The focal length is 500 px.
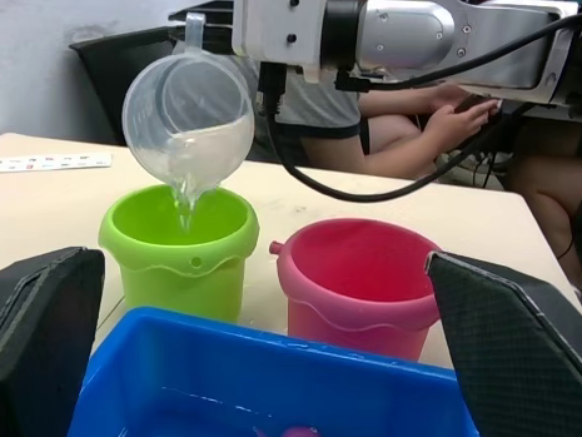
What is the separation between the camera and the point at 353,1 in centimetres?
30.0

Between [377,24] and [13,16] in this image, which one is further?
[13,16]

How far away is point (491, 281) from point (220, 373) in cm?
23.1

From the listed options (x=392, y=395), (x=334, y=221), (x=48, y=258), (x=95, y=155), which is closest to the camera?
(x=48, y=258)

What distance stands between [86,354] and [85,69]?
0.941 meters

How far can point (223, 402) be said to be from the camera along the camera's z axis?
28.9 cm

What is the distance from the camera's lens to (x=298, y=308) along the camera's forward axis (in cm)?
30.2

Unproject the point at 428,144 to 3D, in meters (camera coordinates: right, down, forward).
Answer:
(0.264, -0.143, 0.983)

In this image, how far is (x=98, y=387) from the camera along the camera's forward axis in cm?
23.5

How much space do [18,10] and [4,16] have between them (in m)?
0.030

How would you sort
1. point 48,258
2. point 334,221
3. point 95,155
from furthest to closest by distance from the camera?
point 95,155, point 334,221, point 48,258

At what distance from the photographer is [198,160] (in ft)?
1.210

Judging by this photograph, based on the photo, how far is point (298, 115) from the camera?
886 mm

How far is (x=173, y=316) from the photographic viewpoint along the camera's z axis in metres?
0.275

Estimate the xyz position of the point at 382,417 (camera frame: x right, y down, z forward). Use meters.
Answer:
(0.048, 0.106, 0.261)

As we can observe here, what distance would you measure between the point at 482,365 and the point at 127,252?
270 mm

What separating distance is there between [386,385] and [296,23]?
0.210 metres

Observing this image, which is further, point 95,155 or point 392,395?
point 95,155

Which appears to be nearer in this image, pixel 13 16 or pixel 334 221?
pixel 334 221

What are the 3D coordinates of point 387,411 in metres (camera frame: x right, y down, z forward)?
(0.050, 0.102, 0.259)

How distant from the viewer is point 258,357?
273 mm

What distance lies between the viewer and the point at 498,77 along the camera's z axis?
0.974ft

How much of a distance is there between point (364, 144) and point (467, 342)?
3.282 feet
